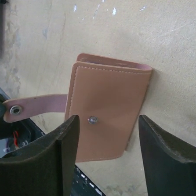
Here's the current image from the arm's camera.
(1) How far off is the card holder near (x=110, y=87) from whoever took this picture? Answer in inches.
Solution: I'd estimate 6.8 in.
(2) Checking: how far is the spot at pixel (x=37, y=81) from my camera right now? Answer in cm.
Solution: The camera is 36.1 cm from the spot at pixel (x=37, y=81).
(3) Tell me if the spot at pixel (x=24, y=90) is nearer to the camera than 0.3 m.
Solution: Nope
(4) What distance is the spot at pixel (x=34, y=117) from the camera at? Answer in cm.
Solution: Roughly 39.1 cm from the viewpoint.
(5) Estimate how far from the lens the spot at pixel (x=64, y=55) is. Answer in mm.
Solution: The camera is 286 mm from the spot at pixel (x=64, y=55).
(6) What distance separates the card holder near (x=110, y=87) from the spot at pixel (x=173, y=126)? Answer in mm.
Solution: ~71 mm
